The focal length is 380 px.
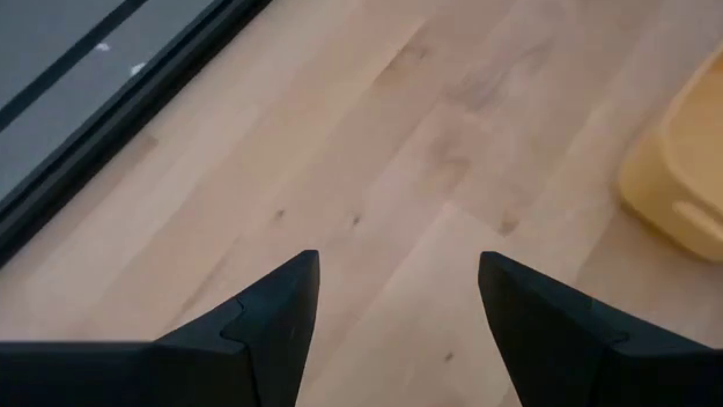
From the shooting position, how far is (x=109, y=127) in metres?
0.254

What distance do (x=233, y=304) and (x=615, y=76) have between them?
31.3cm

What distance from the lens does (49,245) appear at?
248 mm

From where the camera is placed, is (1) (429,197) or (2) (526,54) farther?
(2) (526,54)

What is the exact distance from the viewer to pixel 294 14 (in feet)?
0.974

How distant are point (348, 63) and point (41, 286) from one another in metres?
0.256

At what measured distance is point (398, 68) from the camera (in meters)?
0.280

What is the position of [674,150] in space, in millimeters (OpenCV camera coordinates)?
(213, -36, 251)

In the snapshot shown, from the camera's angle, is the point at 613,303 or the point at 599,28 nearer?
the point at 613,303

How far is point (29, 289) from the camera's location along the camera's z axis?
240 mm

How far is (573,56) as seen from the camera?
0.915ft

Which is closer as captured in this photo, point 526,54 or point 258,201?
point 258,201

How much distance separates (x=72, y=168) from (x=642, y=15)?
1.408ft

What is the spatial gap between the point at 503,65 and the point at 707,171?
0.153m

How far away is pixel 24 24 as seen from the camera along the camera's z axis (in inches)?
53.55

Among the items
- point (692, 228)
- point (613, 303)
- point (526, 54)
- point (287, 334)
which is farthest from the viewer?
point (526, 54)

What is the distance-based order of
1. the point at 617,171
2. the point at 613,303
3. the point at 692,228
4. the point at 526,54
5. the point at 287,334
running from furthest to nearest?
the point at 526,54
the point at 617,171
the point at 613,303
the point at 692,228
the point at 287,334

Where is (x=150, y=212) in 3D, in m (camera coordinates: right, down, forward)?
(-0.142, 0.006, 0.252)

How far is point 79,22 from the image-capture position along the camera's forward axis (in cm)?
135.7

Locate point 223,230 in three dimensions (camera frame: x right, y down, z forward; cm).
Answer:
(-9.1, 1.8, 24.7)

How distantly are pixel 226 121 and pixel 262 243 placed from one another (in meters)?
0.095

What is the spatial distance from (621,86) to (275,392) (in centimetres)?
31.1

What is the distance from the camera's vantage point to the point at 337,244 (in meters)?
0.242
